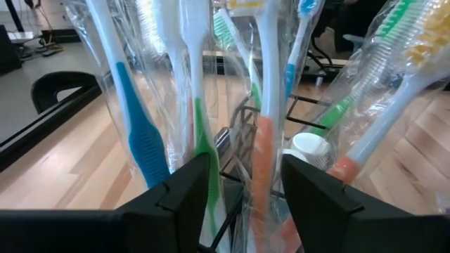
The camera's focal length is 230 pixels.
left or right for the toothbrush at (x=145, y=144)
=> Left, that's it.
